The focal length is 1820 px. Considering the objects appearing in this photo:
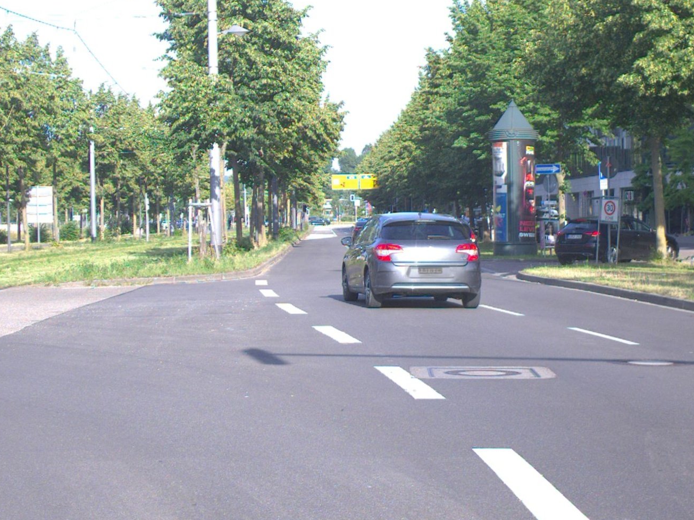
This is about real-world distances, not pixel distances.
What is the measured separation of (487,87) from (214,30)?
12.8m

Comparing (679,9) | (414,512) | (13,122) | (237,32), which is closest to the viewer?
(414,512)

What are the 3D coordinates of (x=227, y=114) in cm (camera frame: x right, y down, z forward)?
(-315, -383, 4812)

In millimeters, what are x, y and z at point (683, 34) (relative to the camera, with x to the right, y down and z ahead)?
(6764, -4511, 36713)

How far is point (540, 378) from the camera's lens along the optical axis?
1671cm

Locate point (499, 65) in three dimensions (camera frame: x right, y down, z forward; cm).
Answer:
(552, -701, 6597)

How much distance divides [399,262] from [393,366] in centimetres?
898

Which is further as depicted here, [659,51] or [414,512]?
[659,51]

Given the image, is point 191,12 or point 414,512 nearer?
point 414,512

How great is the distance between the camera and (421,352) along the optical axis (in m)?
19.3

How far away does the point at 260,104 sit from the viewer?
57.3m

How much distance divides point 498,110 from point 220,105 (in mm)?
23293

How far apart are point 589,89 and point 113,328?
26854mm

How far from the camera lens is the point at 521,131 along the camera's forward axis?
205 feet

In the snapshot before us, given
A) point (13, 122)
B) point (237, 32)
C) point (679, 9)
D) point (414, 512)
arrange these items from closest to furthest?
point (414, 512) → point (679, 9) → point (237, 32) → point (13, 122)

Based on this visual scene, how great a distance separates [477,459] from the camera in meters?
11.0

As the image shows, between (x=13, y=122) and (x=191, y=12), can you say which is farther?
(x=13, y=122)

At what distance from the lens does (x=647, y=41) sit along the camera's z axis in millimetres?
38332

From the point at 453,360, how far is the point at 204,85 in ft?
98.9

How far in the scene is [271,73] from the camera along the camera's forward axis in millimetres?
56975

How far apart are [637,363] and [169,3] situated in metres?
42.2

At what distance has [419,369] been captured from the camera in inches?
691

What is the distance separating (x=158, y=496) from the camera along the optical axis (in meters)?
9.73
